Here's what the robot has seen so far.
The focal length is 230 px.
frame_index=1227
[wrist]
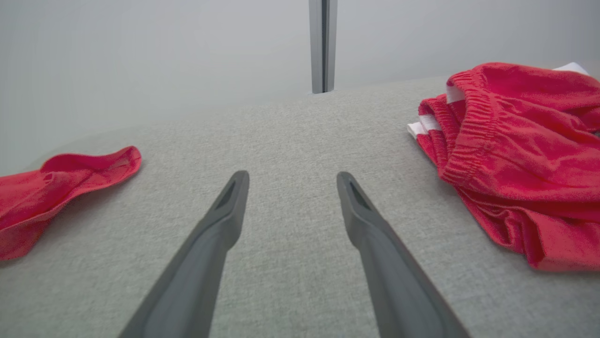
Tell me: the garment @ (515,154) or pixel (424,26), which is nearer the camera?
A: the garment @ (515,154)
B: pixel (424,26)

A

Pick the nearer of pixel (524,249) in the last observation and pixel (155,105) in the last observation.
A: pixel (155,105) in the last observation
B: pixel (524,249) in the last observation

B

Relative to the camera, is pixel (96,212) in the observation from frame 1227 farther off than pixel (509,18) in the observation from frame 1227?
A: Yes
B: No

B

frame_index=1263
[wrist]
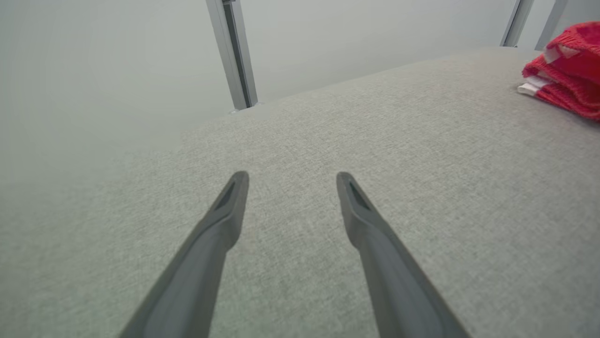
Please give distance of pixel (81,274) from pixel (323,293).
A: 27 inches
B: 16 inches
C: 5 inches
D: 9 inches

C

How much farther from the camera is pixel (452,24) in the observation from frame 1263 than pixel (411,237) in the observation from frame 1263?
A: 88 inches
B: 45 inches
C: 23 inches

C

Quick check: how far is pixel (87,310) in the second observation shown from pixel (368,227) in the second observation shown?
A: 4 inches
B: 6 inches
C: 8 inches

B

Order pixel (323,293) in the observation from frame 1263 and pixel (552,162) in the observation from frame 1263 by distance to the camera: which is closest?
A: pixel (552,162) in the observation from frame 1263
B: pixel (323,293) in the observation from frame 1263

B

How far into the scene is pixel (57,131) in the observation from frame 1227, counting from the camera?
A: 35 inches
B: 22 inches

B

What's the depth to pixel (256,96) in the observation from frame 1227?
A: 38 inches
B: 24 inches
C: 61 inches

B

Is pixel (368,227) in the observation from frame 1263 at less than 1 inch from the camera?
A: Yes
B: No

B

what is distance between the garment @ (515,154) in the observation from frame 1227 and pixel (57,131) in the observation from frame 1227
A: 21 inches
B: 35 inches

B

